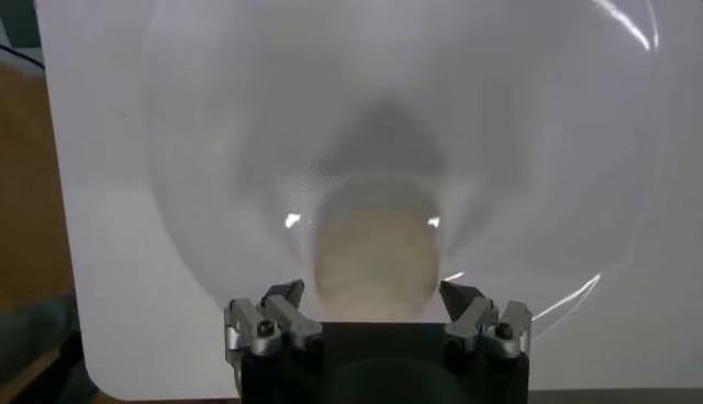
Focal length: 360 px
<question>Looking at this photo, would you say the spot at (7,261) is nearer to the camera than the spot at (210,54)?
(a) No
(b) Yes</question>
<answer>a</answer>
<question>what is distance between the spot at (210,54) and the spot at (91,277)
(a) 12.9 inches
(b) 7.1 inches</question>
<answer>b</answer>
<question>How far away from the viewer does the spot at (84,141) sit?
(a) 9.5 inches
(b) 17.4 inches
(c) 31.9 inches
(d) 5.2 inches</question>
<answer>a</answer>
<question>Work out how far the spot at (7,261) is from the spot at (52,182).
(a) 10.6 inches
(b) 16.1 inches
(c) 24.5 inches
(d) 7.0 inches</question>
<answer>a</answer>
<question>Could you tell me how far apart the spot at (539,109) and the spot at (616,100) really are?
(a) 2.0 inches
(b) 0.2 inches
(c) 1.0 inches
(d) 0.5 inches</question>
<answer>a</answer>
